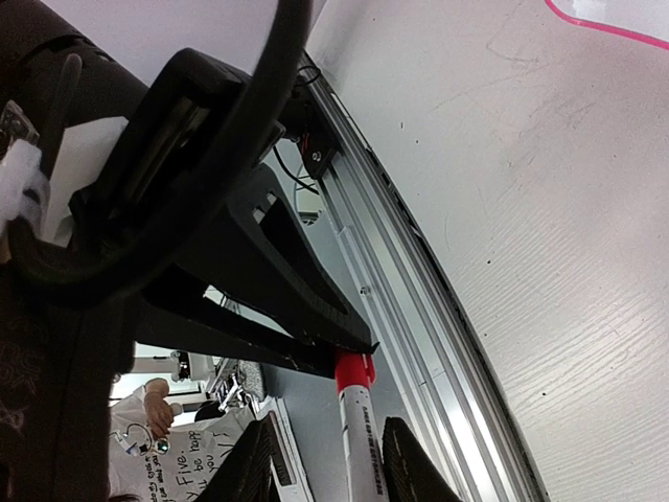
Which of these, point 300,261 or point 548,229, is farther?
point 548,229

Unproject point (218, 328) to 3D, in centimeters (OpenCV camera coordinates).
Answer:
(-3.2, 2.3, 10.3)

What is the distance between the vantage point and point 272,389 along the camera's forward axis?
0.65 metres

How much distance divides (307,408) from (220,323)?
1.578ft

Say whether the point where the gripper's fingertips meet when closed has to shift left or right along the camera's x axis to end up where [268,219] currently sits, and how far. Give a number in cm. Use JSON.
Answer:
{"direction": "left", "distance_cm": 2.4}

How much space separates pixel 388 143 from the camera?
0.39 m

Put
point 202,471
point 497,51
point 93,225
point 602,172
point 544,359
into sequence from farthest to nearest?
1. point 202,471
2. point 497,51
3. point 544,359
4. point 602,172
5. point 93,225

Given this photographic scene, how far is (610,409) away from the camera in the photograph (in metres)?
0.18

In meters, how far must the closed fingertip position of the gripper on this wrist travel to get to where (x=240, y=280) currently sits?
0.05

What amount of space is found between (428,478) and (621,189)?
23.0 cm

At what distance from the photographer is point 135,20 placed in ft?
1.44

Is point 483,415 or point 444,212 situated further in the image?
point 444,212

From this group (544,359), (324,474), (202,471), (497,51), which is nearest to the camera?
(544,359)

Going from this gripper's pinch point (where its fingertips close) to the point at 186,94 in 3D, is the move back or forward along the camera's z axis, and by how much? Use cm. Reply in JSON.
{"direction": "back", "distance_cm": 1.7}

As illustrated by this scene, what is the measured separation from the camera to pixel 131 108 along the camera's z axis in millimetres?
91

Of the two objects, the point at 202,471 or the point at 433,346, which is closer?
the point at 433,346

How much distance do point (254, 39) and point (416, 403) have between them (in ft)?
2.02

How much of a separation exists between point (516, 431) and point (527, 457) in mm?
26

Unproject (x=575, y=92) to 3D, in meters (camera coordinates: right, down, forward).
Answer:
(0.184, -0.118, 0.204)

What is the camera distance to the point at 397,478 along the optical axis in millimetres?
70

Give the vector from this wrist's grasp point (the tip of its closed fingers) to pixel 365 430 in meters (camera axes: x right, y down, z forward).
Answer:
(0.008, -0.003, -0.005)

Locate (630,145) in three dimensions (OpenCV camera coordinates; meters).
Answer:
(0.203, -0.071, 0.173)

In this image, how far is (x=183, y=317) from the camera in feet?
0.32

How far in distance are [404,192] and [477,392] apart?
0.21 m

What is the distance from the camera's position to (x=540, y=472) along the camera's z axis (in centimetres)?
21.9

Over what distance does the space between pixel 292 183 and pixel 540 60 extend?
0.41 m

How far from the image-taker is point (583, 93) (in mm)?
198
